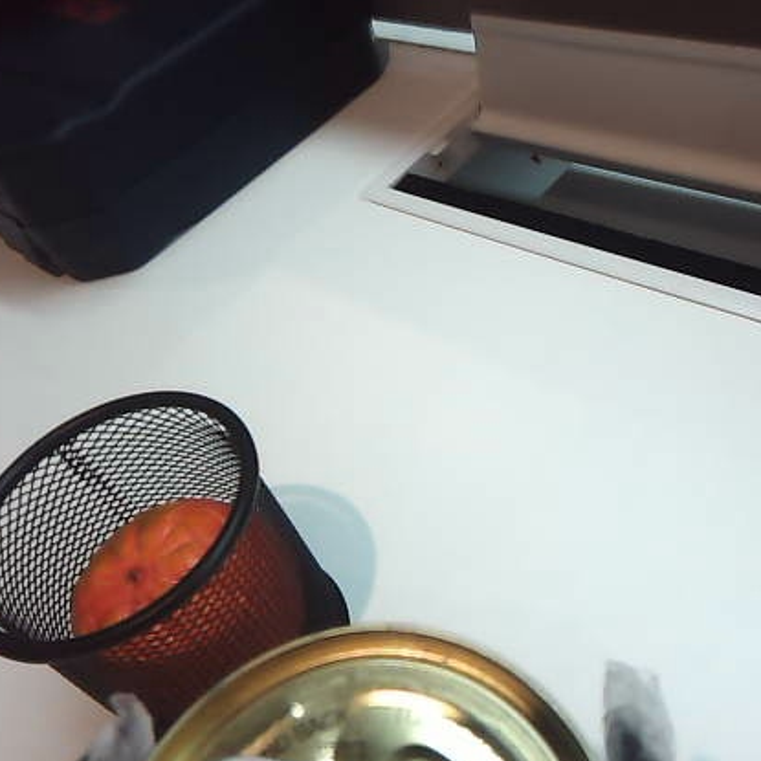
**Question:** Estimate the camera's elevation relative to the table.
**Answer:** 10.5 inches

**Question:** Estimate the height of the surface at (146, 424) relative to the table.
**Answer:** 3.5 inches

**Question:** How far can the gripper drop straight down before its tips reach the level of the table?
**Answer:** 7.0 inches

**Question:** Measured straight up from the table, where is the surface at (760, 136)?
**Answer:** 0.7 inches

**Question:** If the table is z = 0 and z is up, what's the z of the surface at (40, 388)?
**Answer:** 0.0 inches

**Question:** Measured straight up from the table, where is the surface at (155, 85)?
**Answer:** 3.3 inches

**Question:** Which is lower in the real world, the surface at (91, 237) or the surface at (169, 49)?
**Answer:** the surface at (91, 237)

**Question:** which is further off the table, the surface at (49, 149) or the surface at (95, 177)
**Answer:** the surface at (49, 149)

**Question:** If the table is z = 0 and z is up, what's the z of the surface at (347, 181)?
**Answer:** 0.0 inches

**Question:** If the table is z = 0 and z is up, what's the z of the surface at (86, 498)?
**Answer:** 3.0 inches

